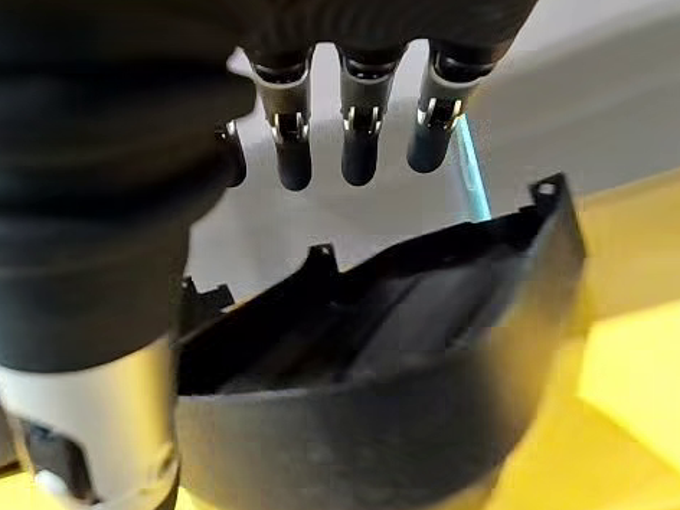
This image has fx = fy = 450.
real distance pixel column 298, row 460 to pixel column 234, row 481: 2.2 cm
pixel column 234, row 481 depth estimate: 11.5 cm
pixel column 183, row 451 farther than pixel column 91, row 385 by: 5.7 cm
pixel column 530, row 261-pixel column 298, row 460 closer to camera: pixel column 298, row 460
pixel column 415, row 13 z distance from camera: 7.9 cm
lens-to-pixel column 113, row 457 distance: 7.2 cm
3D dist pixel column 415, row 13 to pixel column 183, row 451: 11.8 cm
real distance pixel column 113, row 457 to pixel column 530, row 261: 12.0 cm
